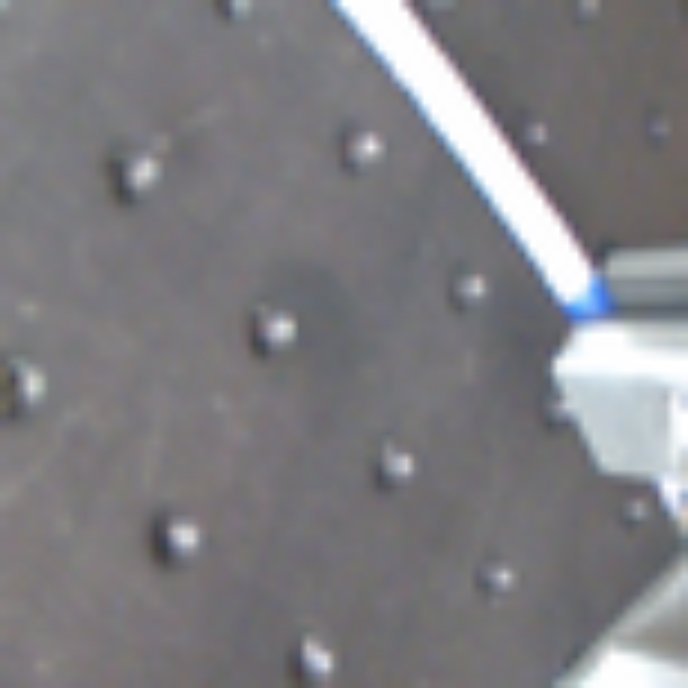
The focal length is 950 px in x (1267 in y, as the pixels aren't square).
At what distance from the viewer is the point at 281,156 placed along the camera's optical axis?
0.422ft

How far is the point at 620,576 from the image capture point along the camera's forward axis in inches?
6.46

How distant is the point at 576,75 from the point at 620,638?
75 millimetres

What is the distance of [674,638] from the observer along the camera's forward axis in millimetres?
154

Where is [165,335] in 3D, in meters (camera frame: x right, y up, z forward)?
(-0.023, 0.001, 0.119)

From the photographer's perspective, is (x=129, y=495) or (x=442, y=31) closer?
(x=129, y=495)

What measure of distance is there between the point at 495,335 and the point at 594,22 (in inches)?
1.97

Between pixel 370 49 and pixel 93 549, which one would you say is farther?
pixel 370 49

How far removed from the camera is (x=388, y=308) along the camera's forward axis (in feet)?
0.451

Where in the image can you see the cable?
(352, 13)

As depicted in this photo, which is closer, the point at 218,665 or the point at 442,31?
the point at 218,665

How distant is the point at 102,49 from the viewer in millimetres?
115

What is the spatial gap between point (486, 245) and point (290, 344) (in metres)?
0.037

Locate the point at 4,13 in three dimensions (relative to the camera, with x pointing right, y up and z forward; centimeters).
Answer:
(-4.1, 3.0, 10.8)

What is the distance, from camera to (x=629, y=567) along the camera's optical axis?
0.165 metres

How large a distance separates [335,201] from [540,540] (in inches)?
2.19

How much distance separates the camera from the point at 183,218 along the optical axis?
12.0 centimetres

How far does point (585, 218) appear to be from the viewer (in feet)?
0.529
